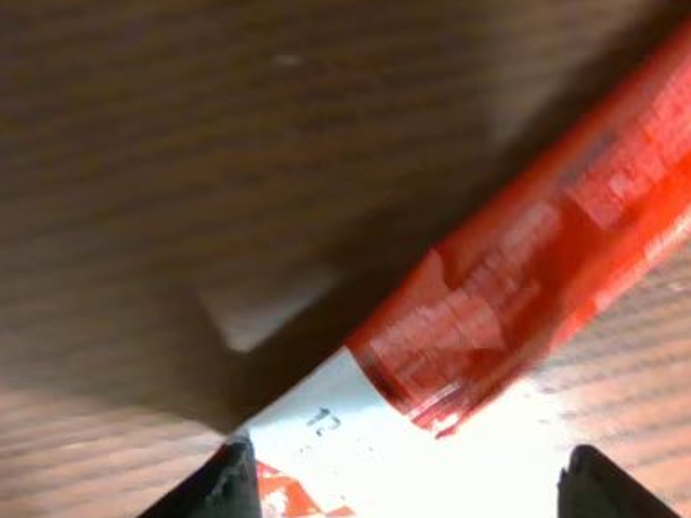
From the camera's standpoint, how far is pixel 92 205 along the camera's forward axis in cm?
8.9

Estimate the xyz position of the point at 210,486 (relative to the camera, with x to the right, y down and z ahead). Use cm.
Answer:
(-1.7, 3.0, 7.9)

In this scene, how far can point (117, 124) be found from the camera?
8.5 centimetres

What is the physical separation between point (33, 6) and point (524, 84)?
0.066m

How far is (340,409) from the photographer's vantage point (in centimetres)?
9.5

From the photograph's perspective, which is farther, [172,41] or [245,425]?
[245,425]

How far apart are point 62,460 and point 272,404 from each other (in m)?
0.038

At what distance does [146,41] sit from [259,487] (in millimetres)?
73

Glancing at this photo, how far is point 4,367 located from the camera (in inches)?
3.86

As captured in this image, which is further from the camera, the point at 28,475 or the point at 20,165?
the point at 28,475

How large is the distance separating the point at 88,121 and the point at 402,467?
7.4 cm

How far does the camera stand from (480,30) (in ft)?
0.271

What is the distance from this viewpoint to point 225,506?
8.3 centimetres

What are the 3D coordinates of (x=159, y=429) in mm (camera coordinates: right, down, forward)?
(-31, 29, 105)

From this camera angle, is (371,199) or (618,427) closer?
(371,199)

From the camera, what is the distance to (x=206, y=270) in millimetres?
94

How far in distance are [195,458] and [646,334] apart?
0.085 m

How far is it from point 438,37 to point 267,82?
0.025 metres

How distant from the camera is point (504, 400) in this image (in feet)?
0.353

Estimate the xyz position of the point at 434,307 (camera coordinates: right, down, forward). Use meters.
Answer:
(0.014, 0.007, 0.089)

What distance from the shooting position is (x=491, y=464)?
0.372ft
